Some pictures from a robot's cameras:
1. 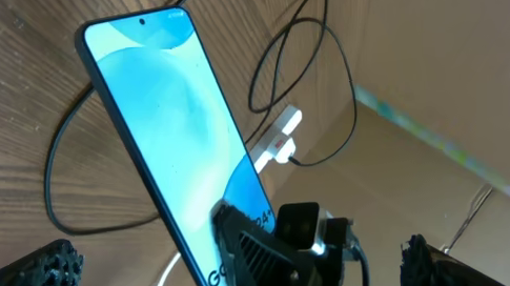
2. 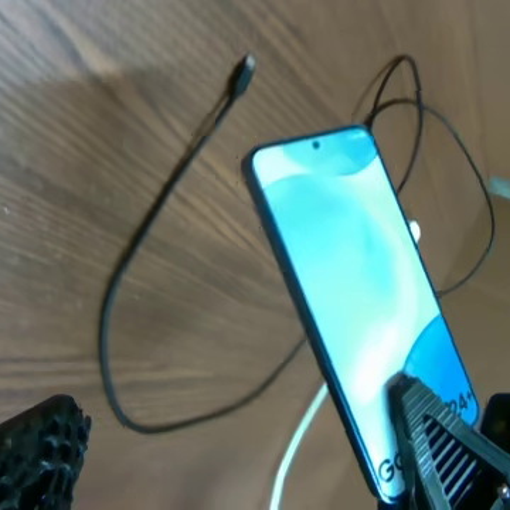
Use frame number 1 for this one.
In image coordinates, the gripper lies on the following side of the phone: right.
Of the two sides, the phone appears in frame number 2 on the right.
